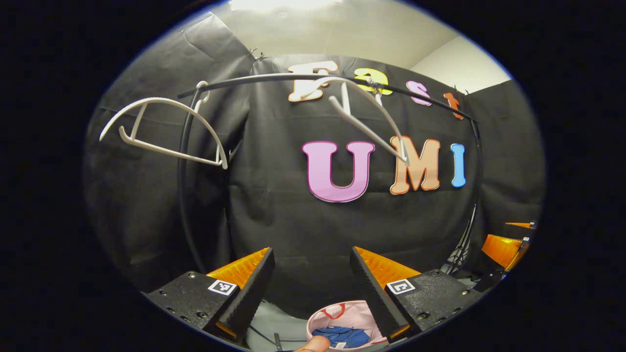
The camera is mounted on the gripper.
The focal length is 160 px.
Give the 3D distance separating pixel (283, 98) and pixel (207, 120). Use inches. Roughly 15.3 inches.
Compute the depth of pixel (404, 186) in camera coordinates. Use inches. Roughly 24.1 inches.
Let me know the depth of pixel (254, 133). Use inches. Roughly 24.9 inches.
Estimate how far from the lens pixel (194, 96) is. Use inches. Roughly 8.1 inches.
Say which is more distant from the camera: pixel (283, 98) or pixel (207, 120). Pixel (283, 98).
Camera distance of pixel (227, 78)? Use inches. Roughly 18.2 inches.
